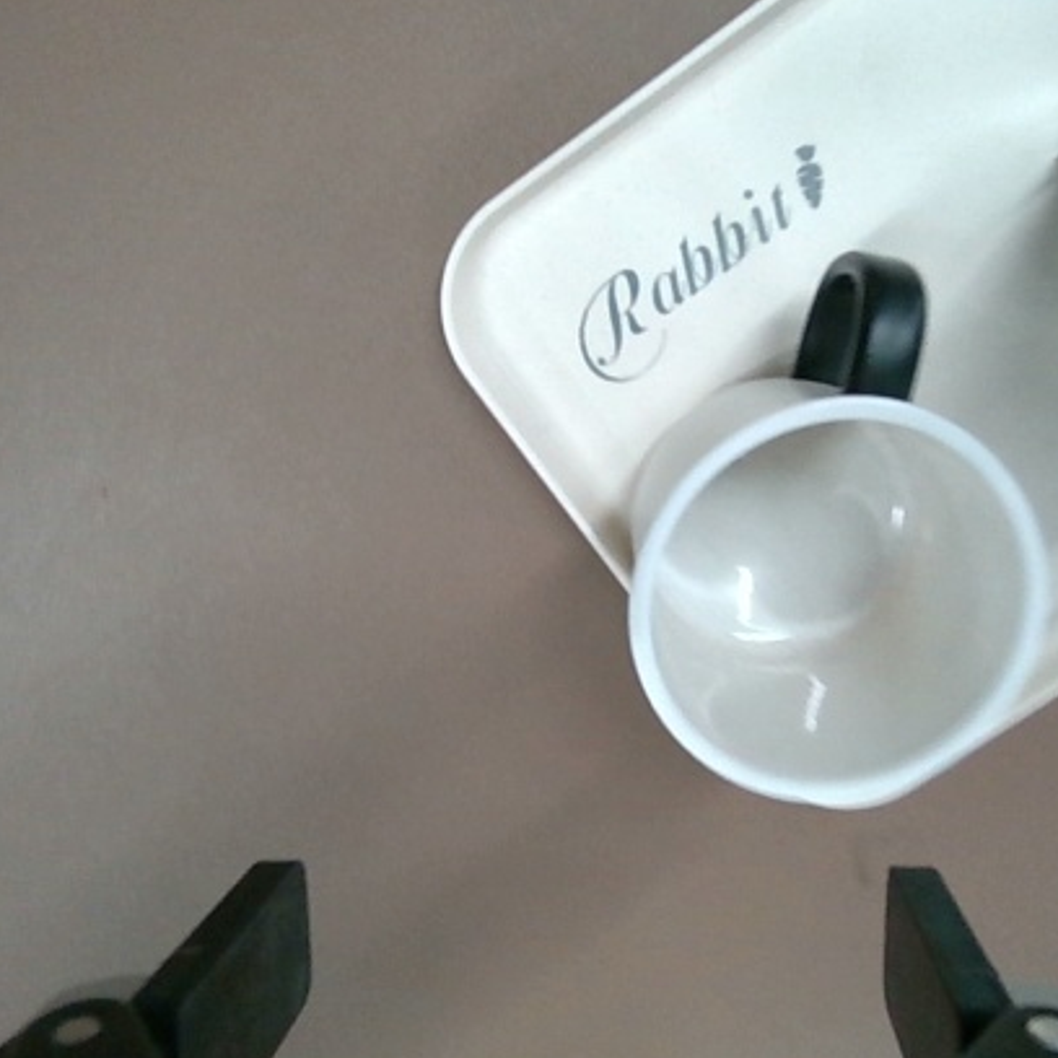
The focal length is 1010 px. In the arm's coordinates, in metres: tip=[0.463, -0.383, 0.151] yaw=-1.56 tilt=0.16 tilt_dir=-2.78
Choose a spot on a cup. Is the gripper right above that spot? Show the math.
Cup: pixel (838, 595)
Going straight down, the gripper lands at: (597, 621)
Error right in the image ~ 0.076 m
Error up in the image ~ 0.006 m
Image right, in the arm's axes = (cos(yaw), sin(yaw)) = (cos(-1.56), sin(-1.56)) = (0.011, -1.000)
Image up, in the arm's axes = (-sin(yaw), cos(yaw)) = (1.000, 0.011)
Move = error right * image right + error up * image up = 0.076 * (0.011, -1.000) + 0.006 * (1.000, 0.011) = (0.007, -0.076) m
Target = tip + move = (0.463, -0.383) + (0.007, -0.076) = (0.470, -0.459) m
Length of the move = sqrt(0.007**2 + (-0.076)**2) = 0.076 m
Lined up (within 0.02 m)? 0.076 >= 0.02, so no
